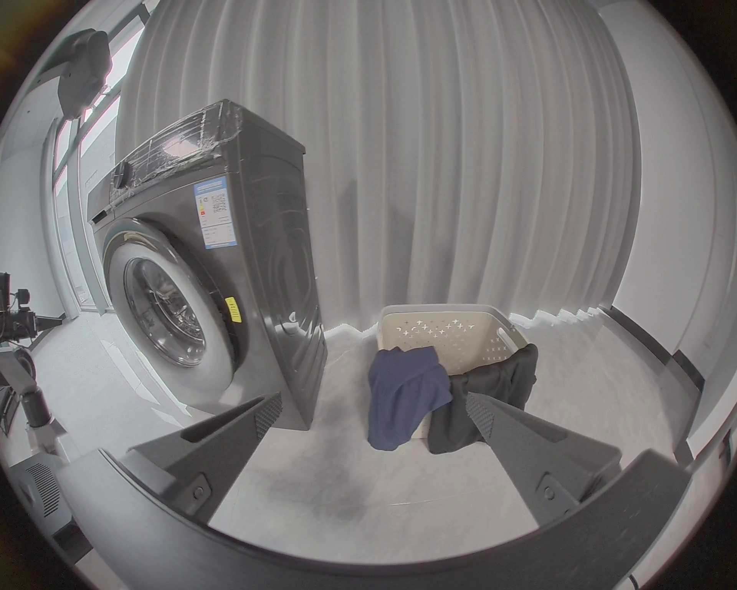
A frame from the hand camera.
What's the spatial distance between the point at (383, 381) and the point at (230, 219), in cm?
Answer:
about 37.9 cm
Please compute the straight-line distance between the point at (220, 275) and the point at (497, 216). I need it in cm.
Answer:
about 98.2 cm
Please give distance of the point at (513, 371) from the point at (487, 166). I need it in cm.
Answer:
about 80.5 cm
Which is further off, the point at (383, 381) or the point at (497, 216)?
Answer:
the point at (497, 216)
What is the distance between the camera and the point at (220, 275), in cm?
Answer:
about 30.1 cm
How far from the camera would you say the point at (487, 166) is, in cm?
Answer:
about 68.6 cm
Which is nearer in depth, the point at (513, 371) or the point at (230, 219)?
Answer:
the point at (230, 219)
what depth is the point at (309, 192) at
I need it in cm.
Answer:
about 70.6 cm
